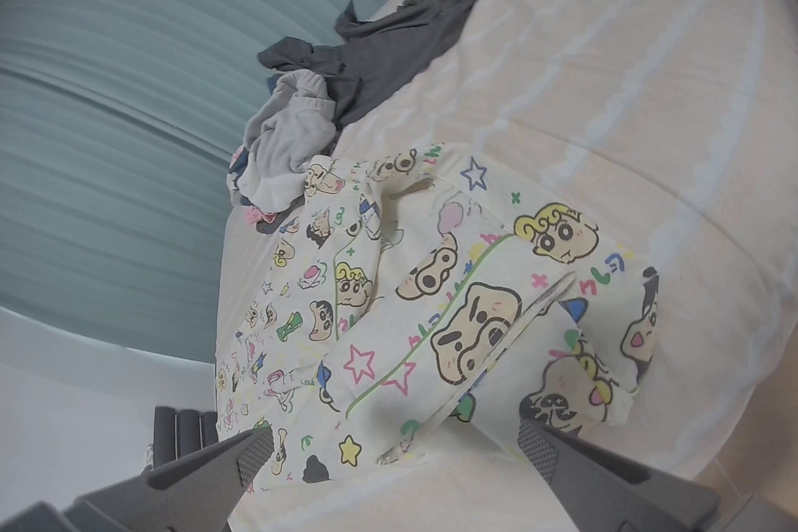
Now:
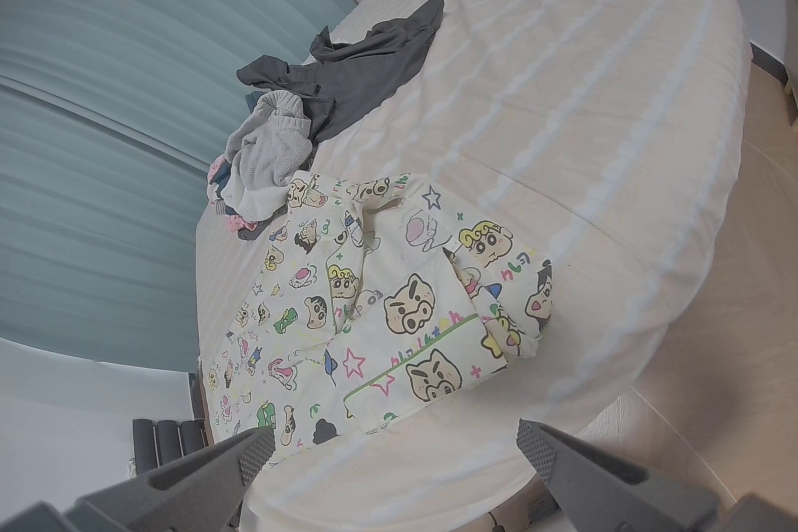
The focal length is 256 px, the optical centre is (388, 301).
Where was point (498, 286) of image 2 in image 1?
[582, 302]
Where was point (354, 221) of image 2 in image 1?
[370, 206]
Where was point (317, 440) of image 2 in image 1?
[307, 479]
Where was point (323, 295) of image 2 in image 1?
[329, 299]
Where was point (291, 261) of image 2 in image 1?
[302, 257]
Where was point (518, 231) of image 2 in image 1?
[604, 221]
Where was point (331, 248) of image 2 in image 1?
[342, 242]
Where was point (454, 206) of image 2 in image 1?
[507, 183]
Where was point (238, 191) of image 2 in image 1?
[253, 180]
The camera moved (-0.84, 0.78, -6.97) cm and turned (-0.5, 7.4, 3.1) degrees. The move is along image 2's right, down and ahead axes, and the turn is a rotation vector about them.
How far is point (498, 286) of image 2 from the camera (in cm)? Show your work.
Match in image 1: (582, 302)
Lens distortion: too large to triangulate
Depth by eye ≈ 16.9 cm
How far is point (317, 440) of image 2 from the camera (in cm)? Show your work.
Match in image 1: (307, 479)
Lens distortion: too large to triangulate
Depth by eye ≈ 25.3 cm
